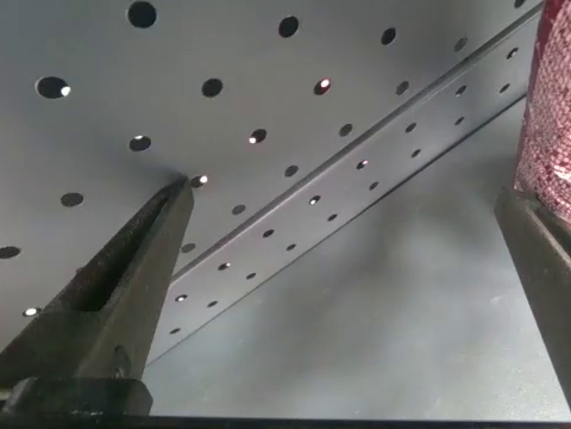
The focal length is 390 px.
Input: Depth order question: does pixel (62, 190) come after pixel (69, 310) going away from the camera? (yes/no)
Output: yes
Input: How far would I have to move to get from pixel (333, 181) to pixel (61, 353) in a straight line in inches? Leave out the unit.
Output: 4.6
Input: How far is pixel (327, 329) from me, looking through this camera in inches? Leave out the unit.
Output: 7.4
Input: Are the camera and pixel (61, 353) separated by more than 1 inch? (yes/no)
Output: yes
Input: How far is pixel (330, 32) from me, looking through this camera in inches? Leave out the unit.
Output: 4.1
